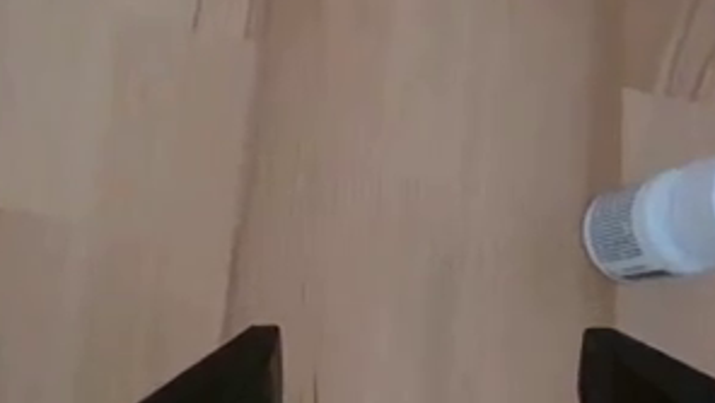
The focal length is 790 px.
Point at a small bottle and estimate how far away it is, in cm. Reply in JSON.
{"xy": [696, 215], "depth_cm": 23.1}
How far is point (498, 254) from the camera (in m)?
0.273
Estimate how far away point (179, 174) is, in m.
0.243
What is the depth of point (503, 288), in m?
0.271
